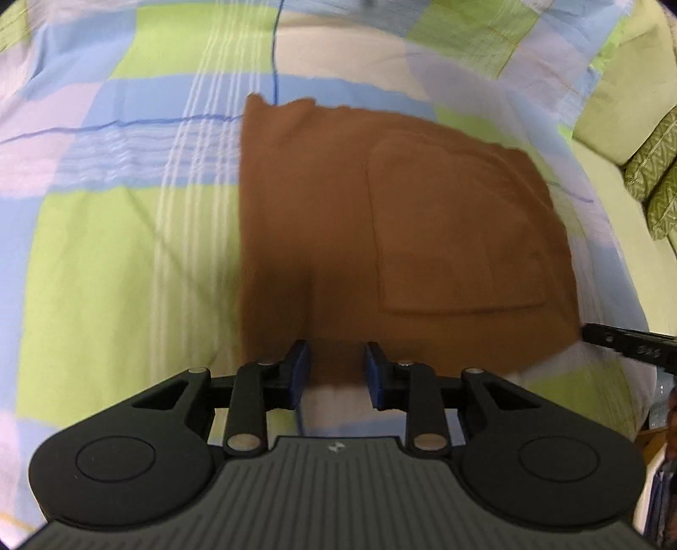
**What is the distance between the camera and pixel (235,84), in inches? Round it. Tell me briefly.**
Measured from the camera, pixel (235,84) is 9 in away.

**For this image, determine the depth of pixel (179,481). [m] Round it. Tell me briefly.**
From the lens, pixel (179,481) is about 0.04 m away.

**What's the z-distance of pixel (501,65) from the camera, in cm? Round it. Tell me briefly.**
The range from the camera to pixel (501,65) is 36 cm.

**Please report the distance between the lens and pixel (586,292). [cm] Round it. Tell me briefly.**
From the lens, pixel (586,292) is about 25 cm away.

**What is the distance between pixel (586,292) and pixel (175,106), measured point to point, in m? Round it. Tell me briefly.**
A string stretched from pixel (586,292) to pixel (175,106) would measure 0.41 m.

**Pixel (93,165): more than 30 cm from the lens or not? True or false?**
false

